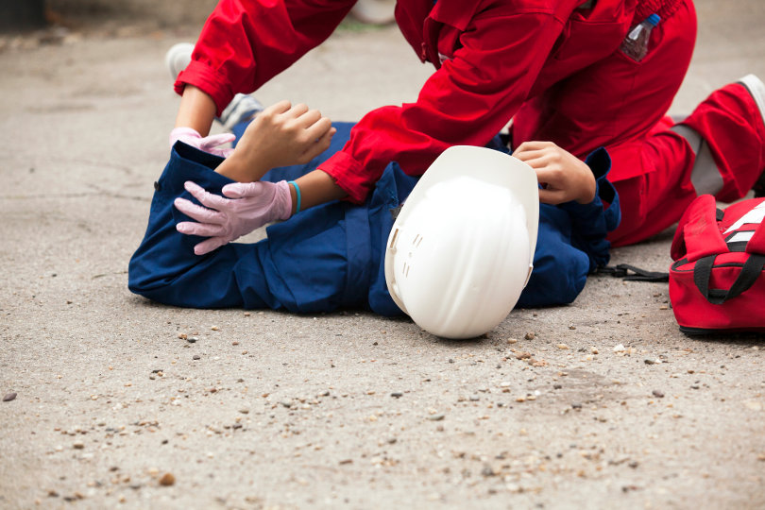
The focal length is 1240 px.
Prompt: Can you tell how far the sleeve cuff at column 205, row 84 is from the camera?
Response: 82.8 inches

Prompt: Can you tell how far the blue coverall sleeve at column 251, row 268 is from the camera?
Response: 77.3 inches

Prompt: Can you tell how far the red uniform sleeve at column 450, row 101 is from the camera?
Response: 75.7 inches

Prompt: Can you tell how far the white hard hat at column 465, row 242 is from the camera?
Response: 67.8 inches

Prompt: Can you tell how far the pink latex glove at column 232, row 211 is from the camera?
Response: 75.5 inches

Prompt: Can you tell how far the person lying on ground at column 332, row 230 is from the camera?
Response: 77.7 inches

